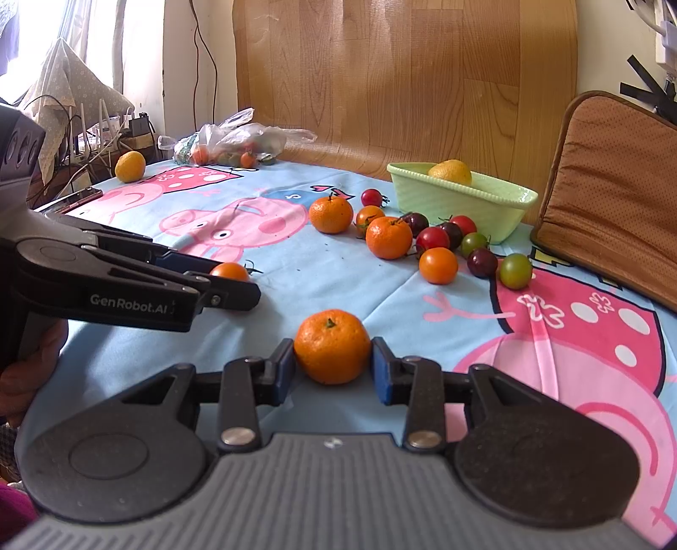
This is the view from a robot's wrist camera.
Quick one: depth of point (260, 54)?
Point (260, 54) lies at roughly 61.1 cm from the camera.
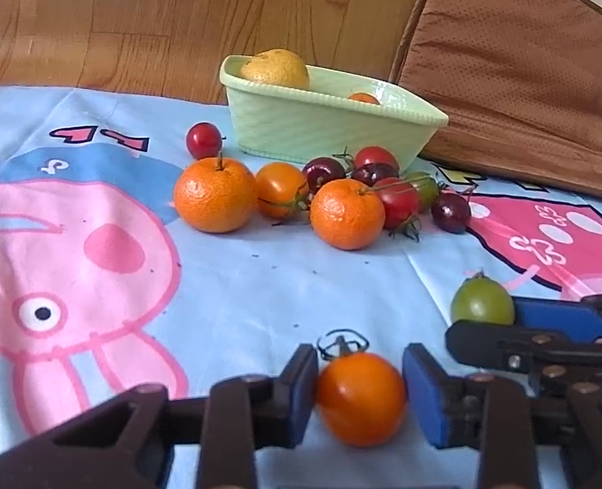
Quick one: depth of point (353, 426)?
Point (353, 426) lies at roughly 13.8 cm from the camera.
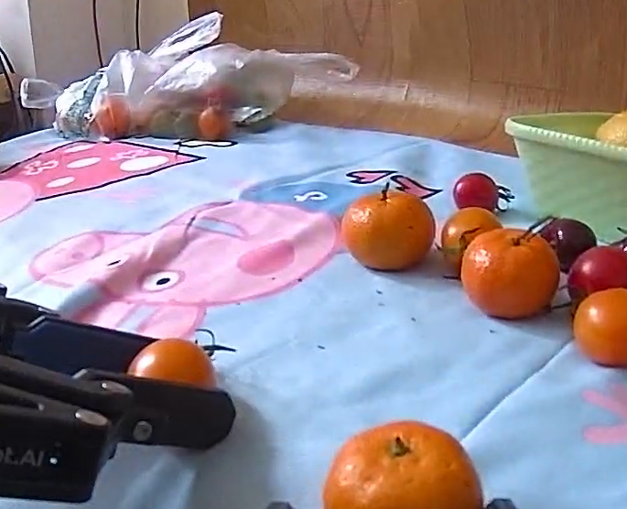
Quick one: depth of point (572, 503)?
Point (572, 503) lies at roughly 16.1 cm from the camera.
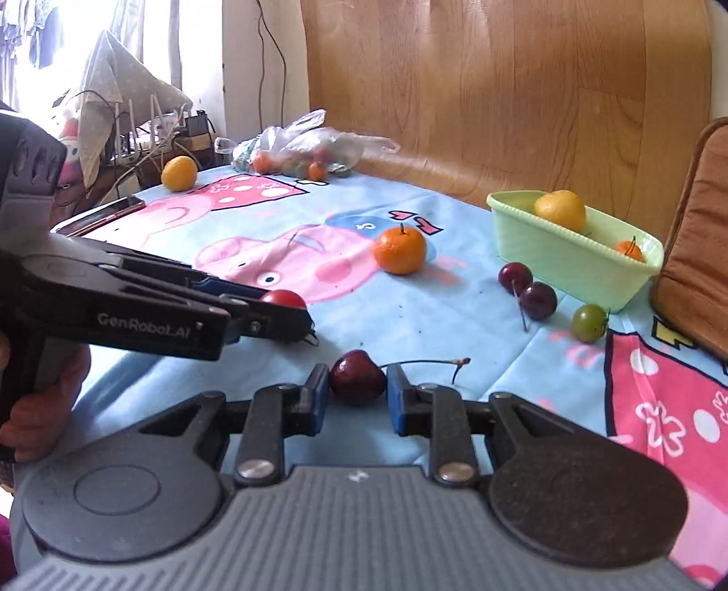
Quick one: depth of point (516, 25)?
Point (516, 25) lies at roughly 30.3 cm from the camera.
